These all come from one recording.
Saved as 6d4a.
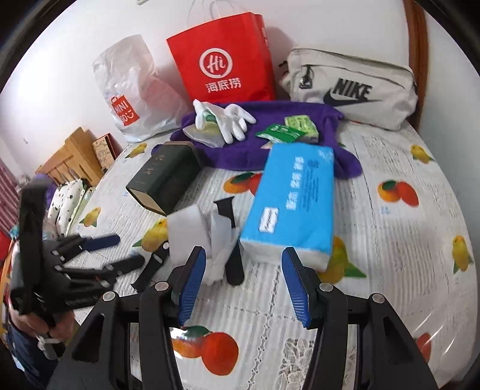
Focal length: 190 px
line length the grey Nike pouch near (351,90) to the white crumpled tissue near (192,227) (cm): 42
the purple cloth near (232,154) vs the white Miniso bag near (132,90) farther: white Miniso bag
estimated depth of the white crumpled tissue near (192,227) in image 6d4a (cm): 22
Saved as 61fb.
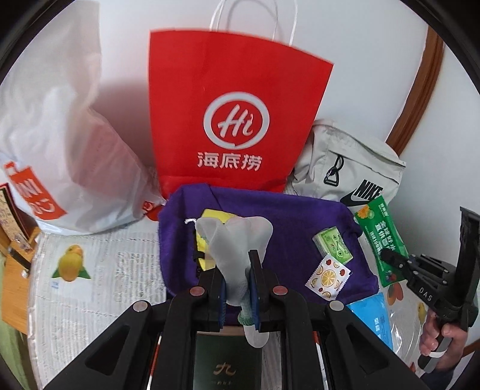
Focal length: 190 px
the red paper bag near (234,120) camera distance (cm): 22
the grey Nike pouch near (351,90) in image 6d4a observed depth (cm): 30
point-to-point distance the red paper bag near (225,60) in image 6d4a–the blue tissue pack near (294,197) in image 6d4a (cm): 38
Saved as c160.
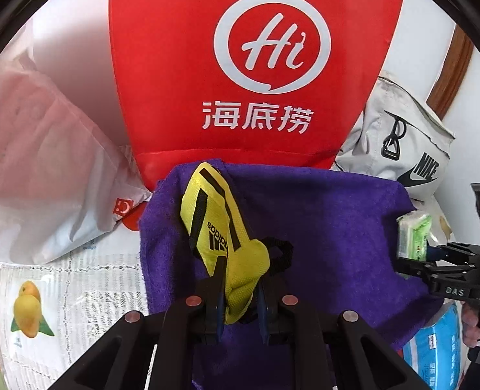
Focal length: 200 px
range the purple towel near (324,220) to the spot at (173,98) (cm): 19
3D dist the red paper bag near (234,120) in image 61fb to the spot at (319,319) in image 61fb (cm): 22
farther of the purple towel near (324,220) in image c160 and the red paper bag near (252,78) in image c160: purple towel
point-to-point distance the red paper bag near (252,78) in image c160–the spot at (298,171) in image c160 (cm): 11
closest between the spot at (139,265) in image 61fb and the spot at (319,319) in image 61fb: spot at (319,319) in image 61fb
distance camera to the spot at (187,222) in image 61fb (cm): 26
